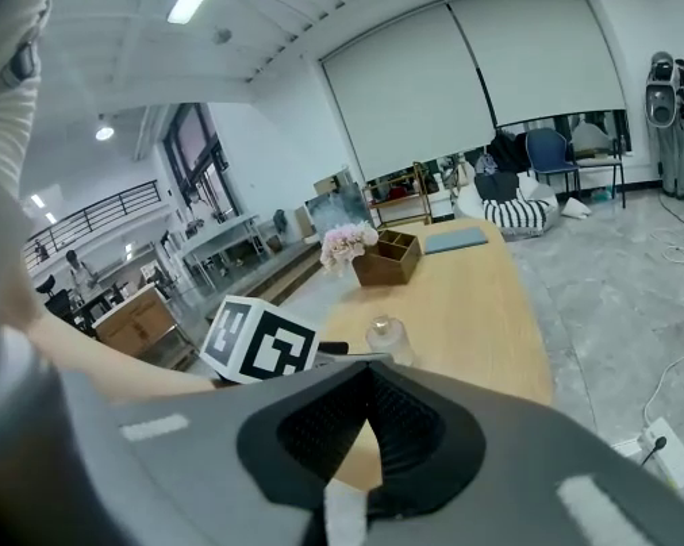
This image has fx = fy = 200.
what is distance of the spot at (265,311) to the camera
about 0.16m
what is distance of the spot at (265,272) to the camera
about 2.32m
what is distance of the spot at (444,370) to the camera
about 0.28m
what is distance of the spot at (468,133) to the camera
about 1.58m
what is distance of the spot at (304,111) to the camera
about 2.11m
